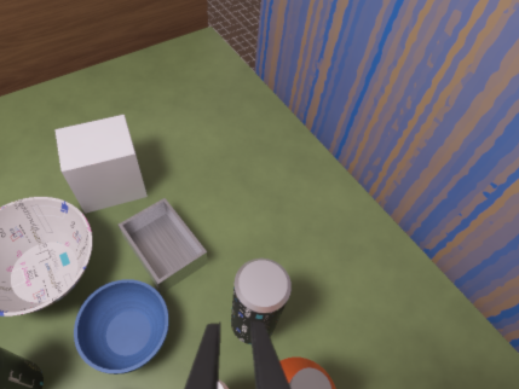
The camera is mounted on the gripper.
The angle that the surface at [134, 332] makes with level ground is 0°.
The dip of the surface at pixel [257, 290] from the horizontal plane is 0°.
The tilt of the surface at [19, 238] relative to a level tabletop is 60°.
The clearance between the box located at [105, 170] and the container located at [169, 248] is 1.5 in.
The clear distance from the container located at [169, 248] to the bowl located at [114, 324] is 0.3 in.
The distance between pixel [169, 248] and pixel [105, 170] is 5.1 in.
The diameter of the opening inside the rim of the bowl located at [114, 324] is 3.7 in.
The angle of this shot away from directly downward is 34°.
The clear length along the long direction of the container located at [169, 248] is 3.5 in.
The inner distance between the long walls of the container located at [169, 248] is 2.4 in.
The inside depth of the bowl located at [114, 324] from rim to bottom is 1.5 in.
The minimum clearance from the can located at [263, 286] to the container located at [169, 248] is 2.7 in.
